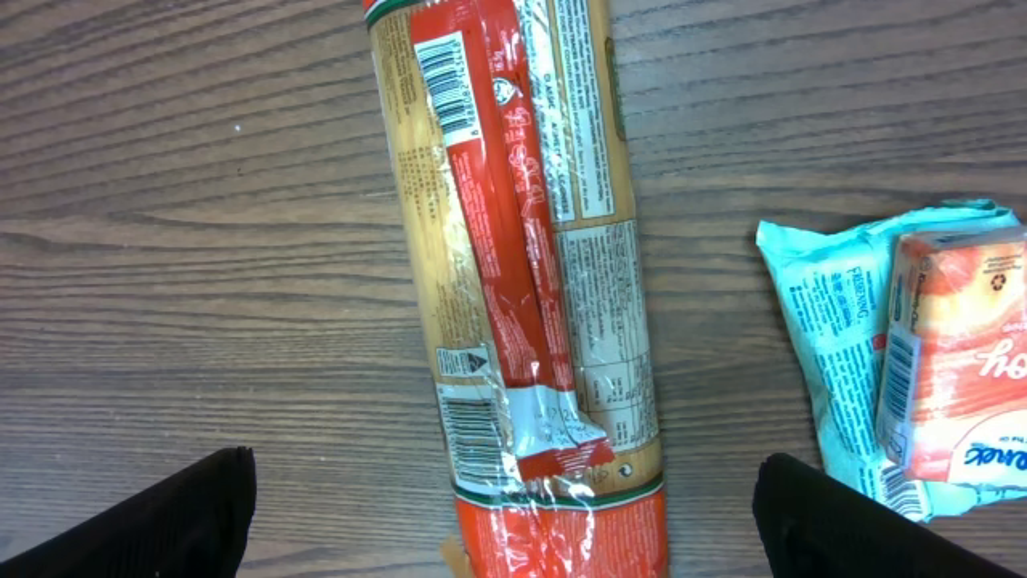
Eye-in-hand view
How far does the camera sit from the barcode at 440,53 (cm)? Answer in a sentence.
The camera is 16.0 cm from the barcode at 440,53.

What is the length of the barcode at 440,53 at its widest or tallest, whichever is longer (cm)? Tell me briefly.
Roughly 3.2 cm at its longest.

Tell me the distance between the camera and the packet at 953,387. I need it in cm. Tell me briefly.
Around 14.8 cm.

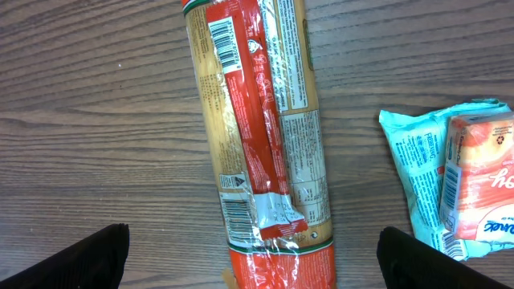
How far does the camera sit from the barcode at 220,27 (cm)? Answer in a sentence.
The camera is 16.1 cm from the barcode at 220,27.

Tell me the distance between the camera and the packet at 477,201. I need it in cm. Tell me briefly.
Around 15.0 cm.

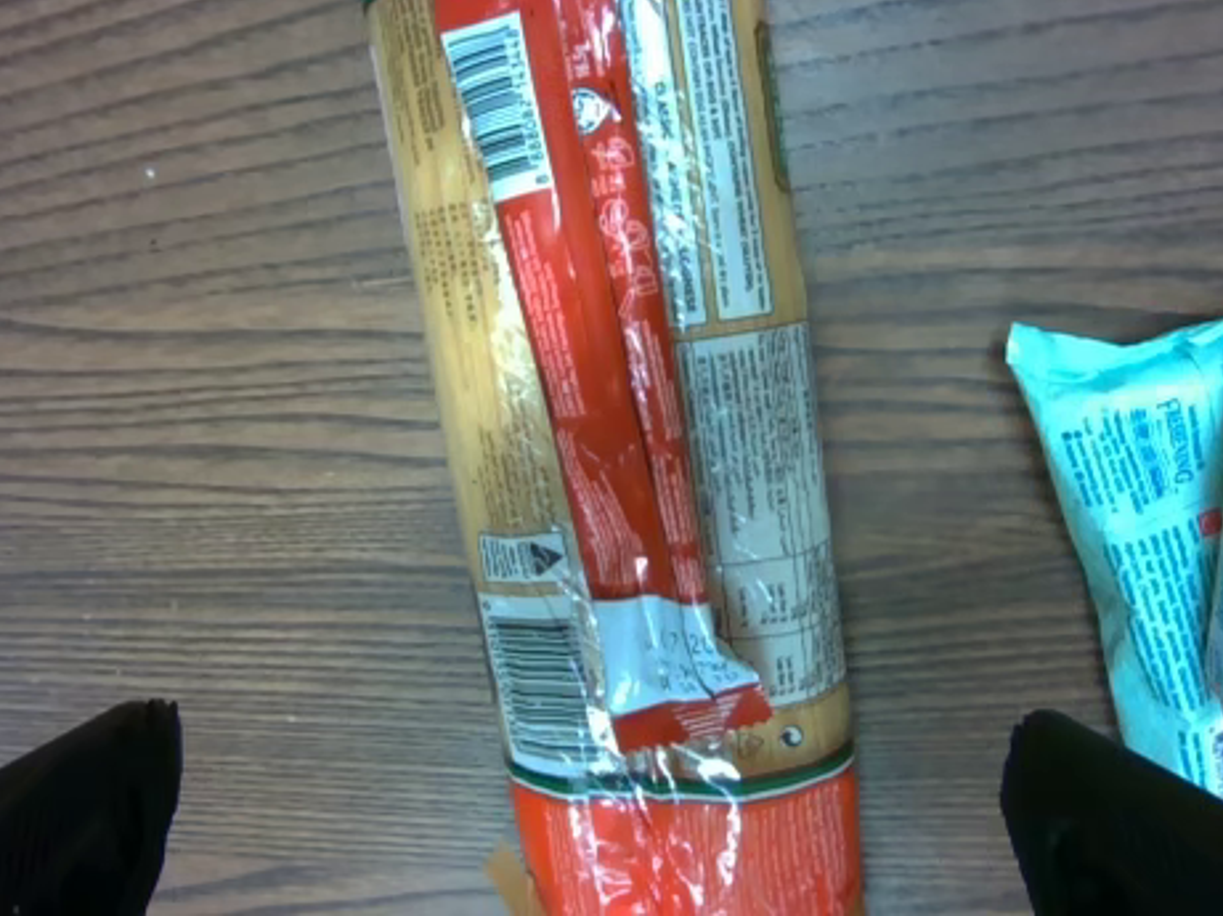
How far does the camera sit from the barcode at 484,49 (cm)? Answer in a sentence.
The camera is 16.1 cm from the barcode at 484,49.

